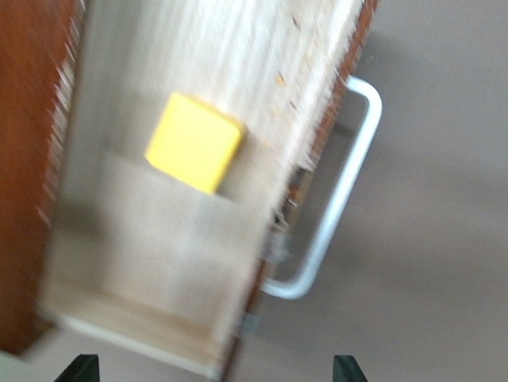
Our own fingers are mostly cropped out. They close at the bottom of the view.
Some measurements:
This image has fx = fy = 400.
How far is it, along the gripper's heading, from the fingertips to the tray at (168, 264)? about 18.1 centimetres
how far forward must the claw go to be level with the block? about 10.6 centimetres
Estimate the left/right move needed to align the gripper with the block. left 2.2 centimetres
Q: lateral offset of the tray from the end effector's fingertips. left 5.4 centimetres
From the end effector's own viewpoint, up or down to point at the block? up
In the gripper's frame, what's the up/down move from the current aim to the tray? up 0.6 centimetres
